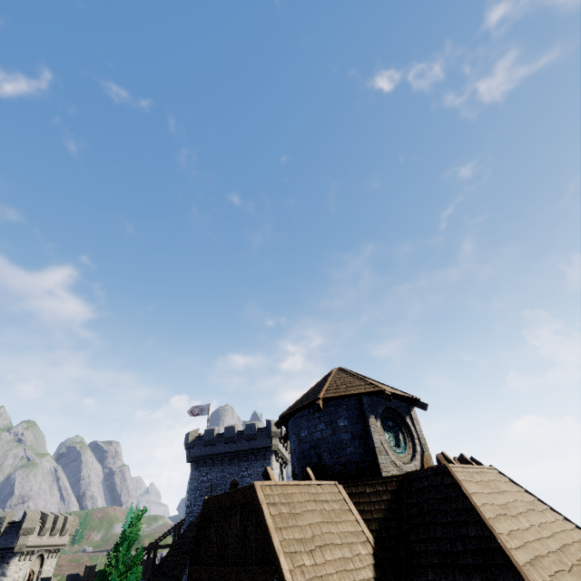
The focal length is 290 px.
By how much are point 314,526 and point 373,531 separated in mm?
1894

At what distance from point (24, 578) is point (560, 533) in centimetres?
4953

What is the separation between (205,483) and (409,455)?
30.2 m

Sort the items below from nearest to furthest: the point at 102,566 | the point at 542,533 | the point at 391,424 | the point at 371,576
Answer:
the point at 371,576 → the point at 542,533 → the point at 391,424 → the point at 102,566

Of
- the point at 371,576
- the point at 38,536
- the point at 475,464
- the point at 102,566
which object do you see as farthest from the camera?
the point at 102,566

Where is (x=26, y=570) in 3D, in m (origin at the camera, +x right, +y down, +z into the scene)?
(-28.85, 30.64, 31.78)

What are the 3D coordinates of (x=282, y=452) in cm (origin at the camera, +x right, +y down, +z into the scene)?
(-99, 2078, 3725)

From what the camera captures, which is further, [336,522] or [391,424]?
[391,424]

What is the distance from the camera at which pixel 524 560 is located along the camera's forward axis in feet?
19.2

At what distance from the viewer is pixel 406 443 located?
11.4 meters

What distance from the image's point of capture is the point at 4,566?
29.6 meters

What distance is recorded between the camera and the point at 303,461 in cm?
1089

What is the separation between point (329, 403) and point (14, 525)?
140ft

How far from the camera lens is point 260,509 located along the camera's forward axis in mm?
7012

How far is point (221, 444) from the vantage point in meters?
34.7

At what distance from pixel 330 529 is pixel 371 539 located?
1.25 m

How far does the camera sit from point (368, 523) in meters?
8.11

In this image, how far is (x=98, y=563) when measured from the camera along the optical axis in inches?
3027

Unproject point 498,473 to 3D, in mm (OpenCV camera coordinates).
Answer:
(6853, 6016, 9555)

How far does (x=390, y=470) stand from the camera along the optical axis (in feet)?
32.4

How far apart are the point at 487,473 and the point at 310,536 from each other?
20.0 ft

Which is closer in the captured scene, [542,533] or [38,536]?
[542,533]

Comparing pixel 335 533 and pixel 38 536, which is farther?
pixel 38 536
